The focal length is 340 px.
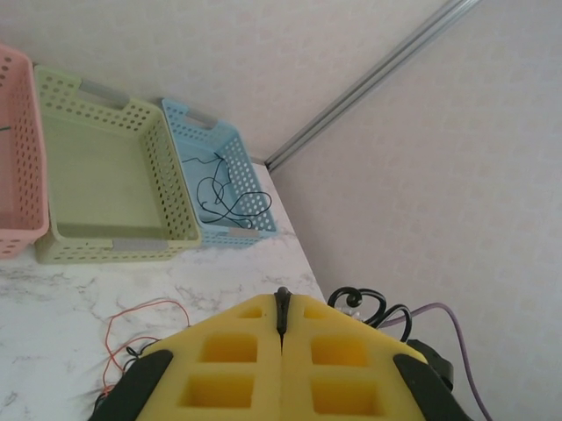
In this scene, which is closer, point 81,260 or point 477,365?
point 81,260

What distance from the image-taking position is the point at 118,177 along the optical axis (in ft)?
1.921

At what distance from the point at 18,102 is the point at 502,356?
0.947 metres

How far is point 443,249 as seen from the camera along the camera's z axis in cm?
75.8

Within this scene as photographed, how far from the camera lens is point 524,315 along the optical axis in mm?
658

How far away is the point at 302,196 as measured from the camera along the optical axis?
3.293 feet

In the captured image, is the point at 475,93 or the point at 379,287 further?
the point at 379,287

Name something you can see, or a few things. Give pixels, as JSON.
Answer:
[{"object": "black cable", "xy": [281, 305]}]

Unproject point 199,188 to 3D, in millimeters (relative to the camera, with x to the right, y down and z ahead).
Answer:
(-169, -46, 726)

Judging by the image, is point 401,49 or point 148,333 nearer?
point 148,333

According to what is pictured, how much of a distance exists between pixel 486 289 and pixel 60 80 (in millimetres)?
862

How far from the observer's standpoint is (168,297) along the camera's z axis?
1.755ft

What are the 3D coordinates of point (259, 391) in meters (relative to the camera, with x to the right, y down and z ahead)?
(-0.003, 0.029, 0.055)

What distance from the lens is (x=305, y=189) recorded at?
99.9cm

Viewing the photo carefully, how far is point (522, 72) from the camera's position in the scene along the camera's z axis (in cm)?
68.7

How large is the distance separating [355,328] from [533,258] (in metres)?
0.754

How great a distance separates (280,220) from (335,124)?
0.310 metres

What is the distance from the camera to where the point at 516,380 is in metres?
0.659
